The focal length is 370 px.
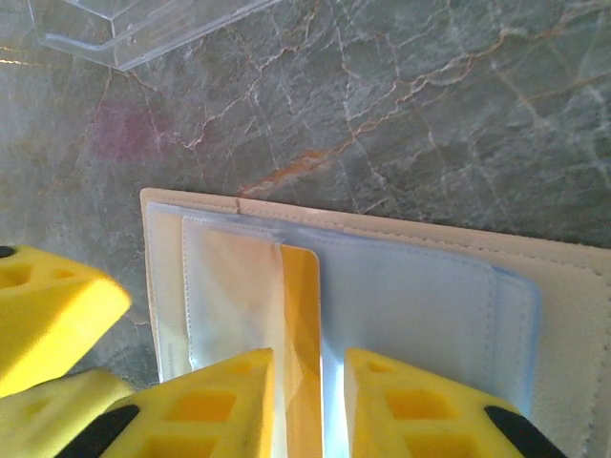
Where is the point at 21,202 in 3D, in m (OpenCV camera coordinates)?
(-0.256, -0.021, 0.329)

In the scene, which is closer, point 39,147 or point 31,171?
point 39,147

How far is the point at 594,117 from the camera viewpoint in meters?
0.062

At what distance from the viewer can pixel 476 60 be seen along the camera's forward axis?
2.86 inches

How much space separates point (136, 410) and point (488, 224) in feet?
0.243

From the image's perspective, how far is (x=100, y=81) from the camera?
0.185m

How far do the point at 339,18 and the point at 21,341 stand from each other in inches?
5.07

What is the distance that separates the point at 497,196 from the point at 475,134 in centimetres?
1.3

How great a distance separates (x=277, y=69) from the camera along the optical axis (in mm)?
107

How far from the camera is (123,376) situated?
0.230 meters

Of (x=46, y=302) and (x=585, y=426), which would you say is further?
(x=46, y=302)

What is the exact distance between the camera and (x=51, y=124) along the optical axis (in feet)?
0.801

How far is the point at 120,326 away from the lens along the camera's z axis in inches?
8.60

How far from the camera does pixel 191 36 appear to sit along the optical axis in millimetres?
130

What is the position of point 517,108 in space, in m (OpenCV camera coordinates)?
(0.039, -0.022, 0.069)

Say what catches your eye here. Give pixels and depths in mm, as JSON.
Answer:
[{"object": "gold credit card", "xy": [300, 315], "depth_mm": 109}, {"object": "desk", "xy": [430, 95], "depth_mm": 80}, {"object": "card holder", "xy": [572, 315], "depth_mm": 69}]
